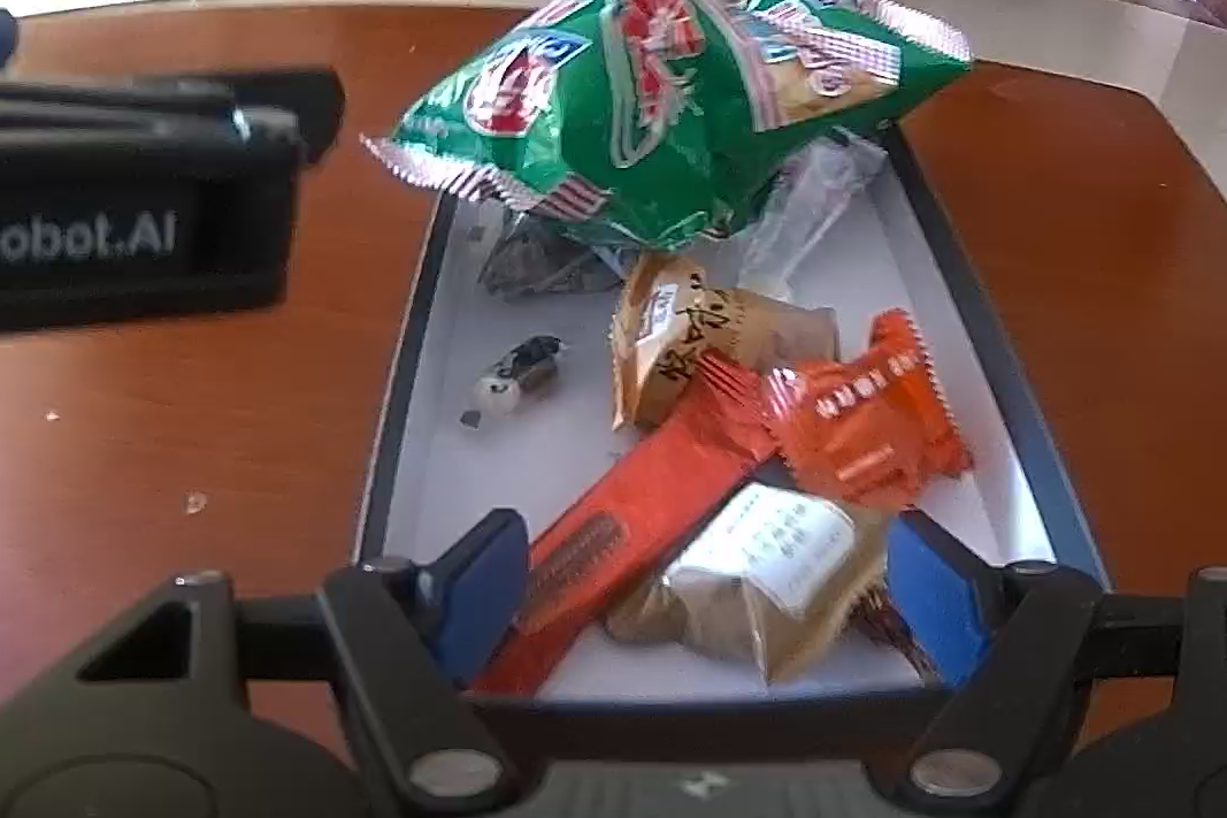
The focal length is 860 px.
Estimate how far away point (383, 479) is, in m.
0.219
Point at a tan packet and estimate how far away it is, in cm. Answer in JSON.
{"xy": [774, 574], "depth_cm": 20.1}
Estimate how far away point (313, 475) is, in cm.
23.3
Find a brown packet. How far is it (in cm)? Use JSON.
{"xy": [666, 320], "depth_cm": 25.7}
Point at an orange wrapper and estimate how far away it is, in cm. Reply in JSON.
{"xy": [864, 428], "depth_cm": 24.2}
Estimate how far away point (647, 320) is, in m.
0.262
